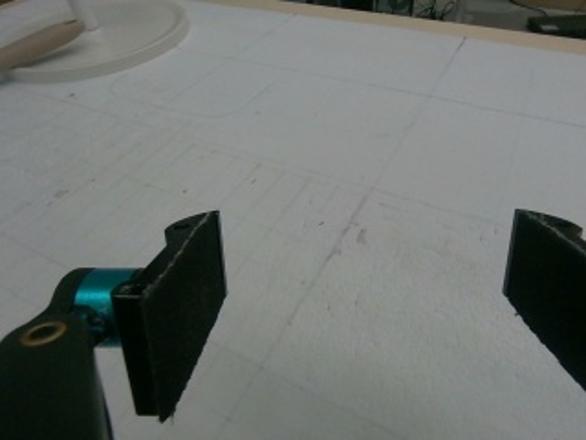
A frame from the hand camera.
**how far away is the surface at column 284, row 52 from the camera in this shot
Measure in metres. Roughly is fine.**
Roughly 0.40 m.

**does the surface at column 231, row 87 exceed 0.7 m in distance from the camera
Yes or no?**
No.

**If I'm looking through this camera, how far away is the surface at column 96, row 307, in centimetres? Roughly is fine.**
Roughly 7 cm.

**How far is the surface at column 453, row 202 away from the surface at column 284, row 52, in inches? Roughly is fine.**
Roughly 10 in.

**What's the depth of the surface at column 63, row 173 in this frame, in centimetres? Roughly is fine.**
Roughly 29 cm.

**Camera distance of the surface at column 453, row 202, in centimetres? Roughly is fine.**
Roughly 23 cm.

